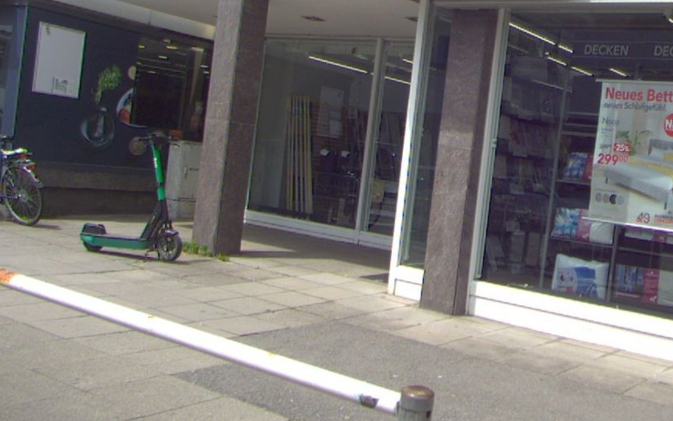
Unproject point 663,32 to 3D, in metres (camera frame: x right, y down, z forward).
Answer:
(3.40, -1.78, 8.12)

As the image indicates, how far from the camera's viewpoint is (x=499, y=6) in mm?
6954

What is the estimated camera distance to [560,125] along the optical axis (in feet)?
25.3

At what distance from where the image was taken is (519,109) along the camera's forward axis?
881 centimetres

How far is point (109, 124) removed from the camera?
1234 centimetres

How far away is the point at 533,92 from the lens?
9296mm

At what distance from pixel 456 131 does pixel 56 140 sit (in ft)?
21.0

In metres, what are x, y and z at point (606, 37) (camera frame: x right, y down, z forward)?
(3.07, -1.90, 8.97)

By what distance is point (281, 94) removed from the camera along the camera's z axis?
533 inches

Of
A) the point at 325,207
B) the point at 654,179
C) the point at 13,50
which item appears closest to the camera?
the point at 654,179

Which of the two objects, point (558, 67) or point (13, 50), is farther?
point (13, 50)

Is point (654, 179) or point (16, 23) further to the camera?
point (16, 23)

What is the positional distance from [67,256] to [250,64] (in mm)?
2716

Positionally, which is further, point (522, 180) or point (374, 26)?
point (374, 26)

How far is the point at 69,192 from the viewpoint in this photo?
12116mm

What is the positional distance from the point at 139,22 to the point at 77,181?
2317 mm

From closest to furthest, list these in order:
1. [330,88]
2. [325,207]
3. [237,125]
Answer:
[237,125], [325,207], [330,88]

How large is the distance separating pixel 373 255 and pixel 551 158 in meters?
2.67

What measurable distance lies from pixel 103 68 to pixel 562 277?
7.35 meters

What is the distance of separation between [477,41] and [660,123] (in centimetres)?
180

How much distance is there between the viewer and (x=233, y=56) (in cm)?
948

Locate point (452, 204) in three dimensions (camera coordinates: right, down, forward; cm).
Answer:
(106, -5, 745)

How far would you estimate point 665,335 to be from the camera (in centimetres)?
630
